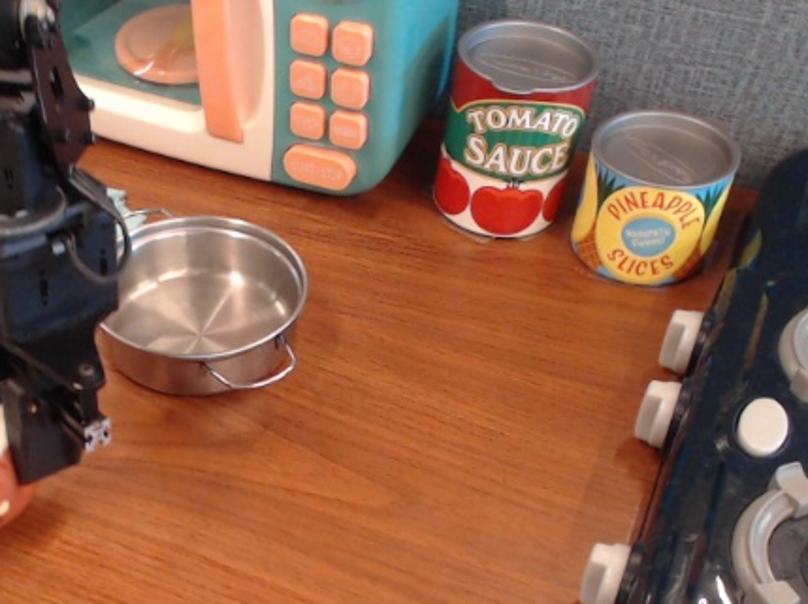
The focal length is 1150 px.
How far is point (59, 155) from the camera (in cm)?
36.7
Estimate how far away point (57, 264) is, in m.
0.395
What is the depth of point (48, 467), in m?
0.438
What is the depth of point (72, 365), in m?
0.390
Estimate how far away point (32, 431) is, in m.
0.411
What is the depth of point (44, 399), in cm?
40.6
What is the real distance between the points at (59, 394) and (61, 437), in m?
0.032
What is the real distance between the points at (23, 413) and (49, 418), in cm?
1.1
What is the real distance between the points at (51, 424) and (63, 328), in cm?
3.5
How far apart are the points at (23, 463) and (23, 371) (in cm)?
3.6
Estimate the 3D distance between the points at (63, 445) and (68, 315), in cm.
5.5
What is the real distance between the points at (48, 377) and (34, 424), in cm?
1.9
